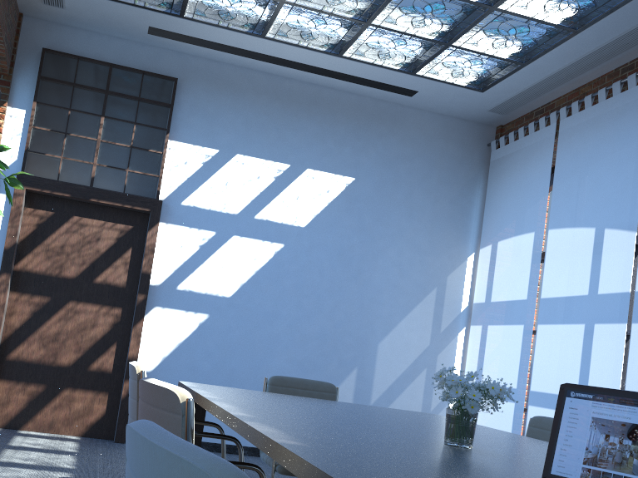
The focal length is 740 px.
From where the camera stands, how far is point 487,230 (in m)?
8.26

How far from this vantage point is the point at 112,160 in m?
7.32

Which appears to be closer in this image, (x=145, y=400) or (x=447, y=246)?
(x=145, y=400)

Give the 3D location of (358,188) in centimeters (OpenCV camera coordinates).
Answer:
(43, -55, 810)

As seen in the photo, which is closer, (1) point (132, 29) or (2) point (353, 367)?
(1) point (132, 29)

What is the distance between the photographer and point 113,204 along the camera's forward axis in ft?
23.7

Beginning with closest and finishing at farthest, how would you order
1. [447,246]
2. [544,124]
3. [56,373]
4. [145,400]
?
1. [145,400]
2. [56,373]
3. [544,124]
4. [447,246]

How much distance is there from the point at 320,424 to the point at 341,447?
73 cm

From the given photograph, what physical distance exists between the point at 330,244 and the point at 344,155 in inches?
39.2

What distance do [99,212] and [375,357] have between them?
3265 millimetres

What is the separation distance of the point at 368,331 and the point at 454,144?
7.71 feet

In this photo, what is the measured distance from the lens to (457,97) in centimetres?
796

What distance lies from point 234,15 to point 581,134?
10.9 ft

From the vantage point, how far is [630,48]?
253 inches

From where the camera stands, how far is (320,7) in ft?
21.1

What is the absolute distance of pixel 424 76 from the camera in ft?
24.7

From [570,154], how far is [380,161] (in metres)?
2.03

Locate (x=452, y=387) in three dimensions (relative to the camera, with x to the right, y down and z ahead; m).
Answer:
(0.50, 0.55, 2.73)

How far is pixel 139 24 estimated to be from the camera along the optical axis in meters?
7.16

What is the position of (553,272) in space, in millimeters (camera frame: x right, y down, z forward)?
(2159, 312, 6897)

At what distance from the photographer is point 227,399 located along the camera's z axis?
3552mm

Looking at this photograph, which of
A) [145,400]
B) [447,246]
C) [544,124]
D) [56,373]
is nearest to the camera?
[145,400]
